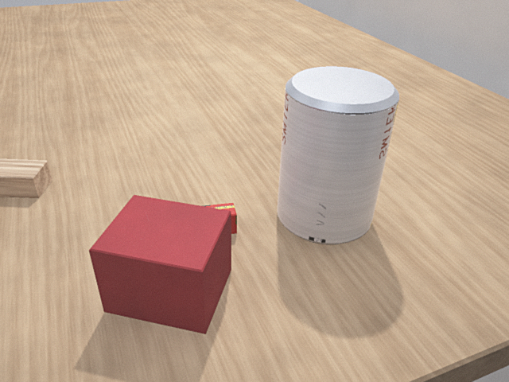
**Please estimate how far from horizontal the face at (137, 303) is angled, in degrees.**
90

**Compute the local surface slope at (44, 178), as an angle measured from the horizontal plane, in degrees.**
90

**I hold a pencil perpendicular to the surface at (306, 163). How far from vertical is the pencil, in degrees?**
90

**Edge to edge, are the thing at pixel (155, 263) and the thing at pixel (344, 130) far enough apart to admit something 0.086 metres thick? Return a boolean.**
False

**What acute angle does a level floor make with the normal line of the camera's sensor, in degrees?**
34

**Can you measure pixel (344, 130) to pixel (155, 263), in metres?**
0.135

